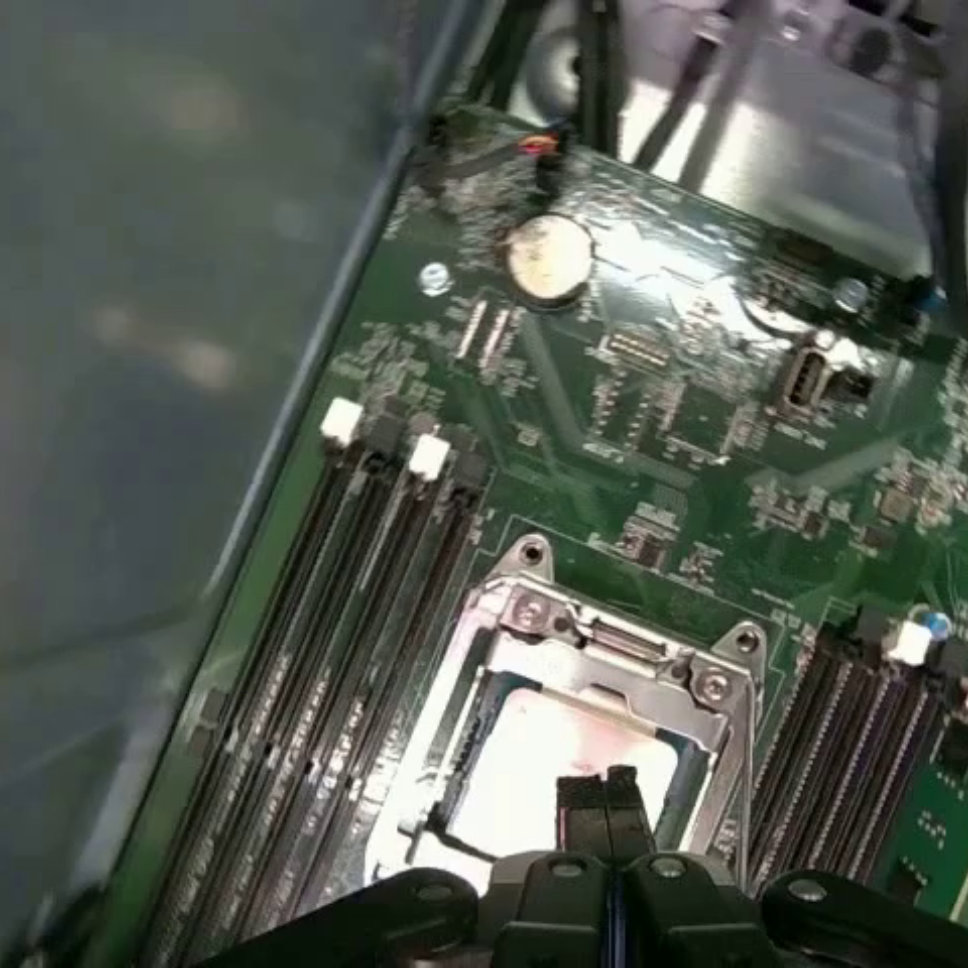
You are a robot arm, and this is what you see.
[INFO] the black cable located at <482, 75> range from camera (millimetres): 207
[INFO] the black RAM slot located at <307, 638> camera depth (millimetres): 186
